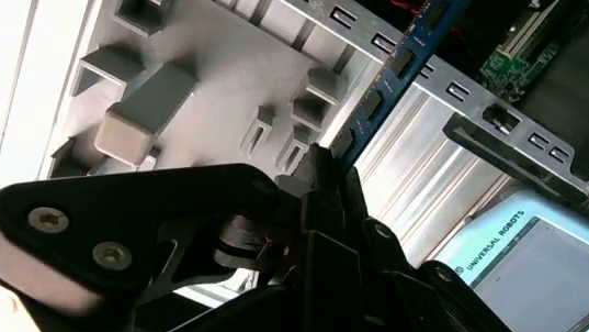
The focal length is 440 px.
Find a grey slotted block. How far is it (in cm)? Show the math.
Location: (134, 123)
Endpoints: (125, 98), (164, 126)
Size in the image = √((164 − 125)² + (126 − 98)²) = 48 px
Actual size ≈ 2.9 cm
Distance from the camera = focal length × actual size / size in the image = 440 × 2.9 / 48 = 26.6 cm
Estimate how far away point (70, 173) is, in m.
0.41
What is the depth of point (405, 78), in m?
0.15
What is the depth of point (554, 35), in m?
0.34
